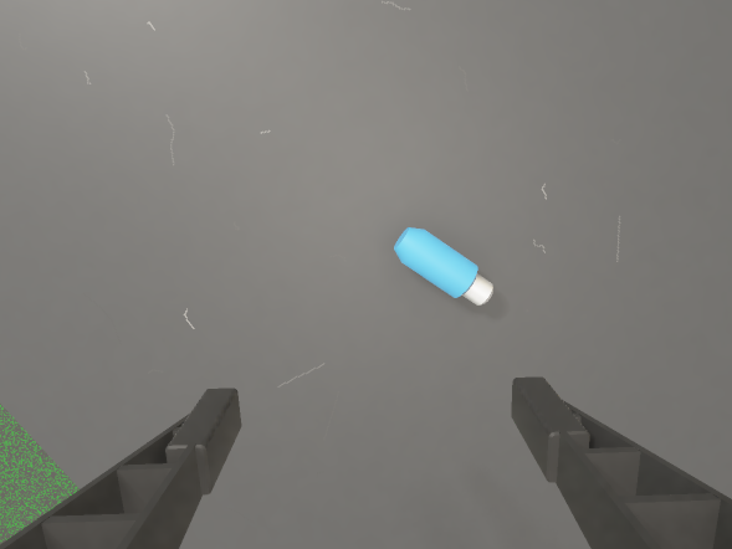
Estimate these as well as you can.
How far away does the surface at (497, 403) sit from the point where this was shot?
Answer: Somewhere near 257 mm.
the camera and the plug at (443, 266) less than 90 mm apart?
Answer: no
In this image, is the surface at (670, 185) over 100 mm away from the camera?
Answer: yes
What's the camera's distance to the surface at (13, 204)?
Answer: It's roughly 230 mm from the lens.
